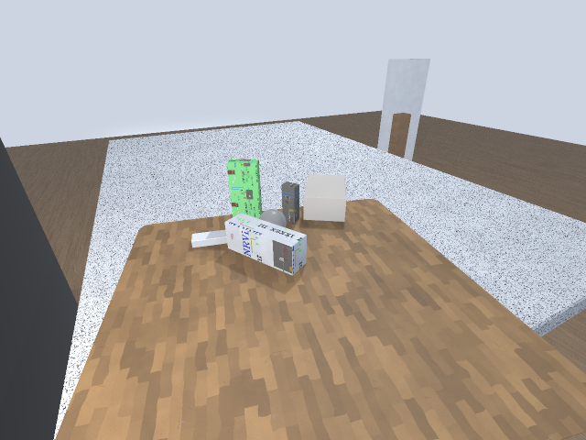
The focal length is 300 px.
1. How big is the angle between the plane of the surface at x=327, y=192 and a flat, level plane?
0 deg
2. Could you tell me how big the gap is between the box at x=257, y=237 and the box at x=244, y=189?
1.6 inches
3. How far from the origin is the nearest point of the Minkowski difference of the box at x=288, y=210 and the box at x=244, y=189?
1.3 inches
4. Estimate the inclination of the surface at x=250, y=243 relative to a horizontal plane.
90 deg
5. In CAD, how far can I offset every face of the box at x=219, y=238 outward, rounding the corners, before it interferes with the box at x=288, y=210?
3.6 inches
